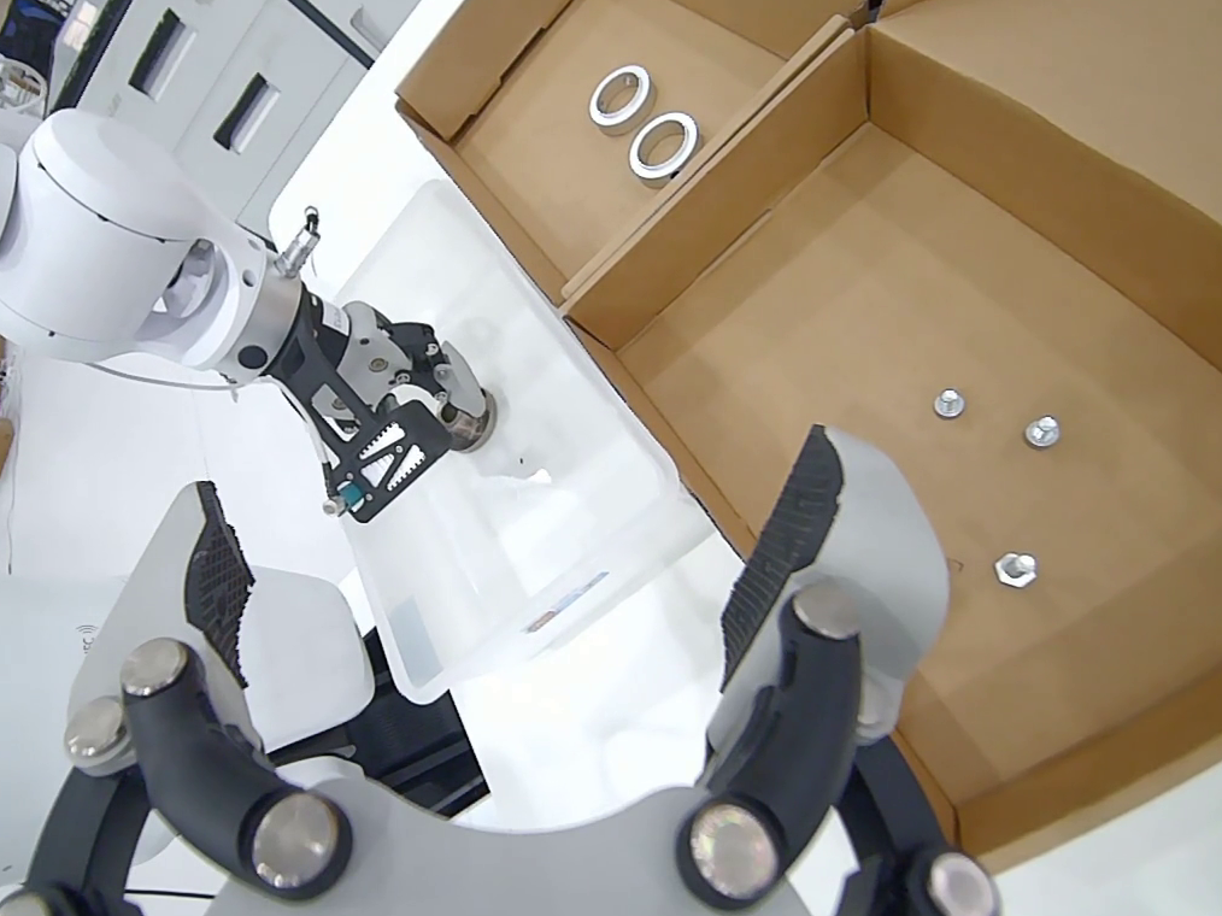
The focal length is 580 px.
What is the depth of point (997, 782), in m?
0.23
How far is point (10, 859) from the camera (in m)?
0.33
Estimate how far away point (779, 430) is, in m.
0.32
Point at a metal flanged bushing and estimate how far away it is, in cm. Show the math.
Pixel: (671, 124)
Opposite edges: (635, 174), (692, 117)
Span in the image = √((692 − 635)² + (174 − 117)²) = 81 px
True span ≈ 5.3 cm
Depth = focal length × true span / span in the image = 580 × 5.3 / 81 = 38.0 cm
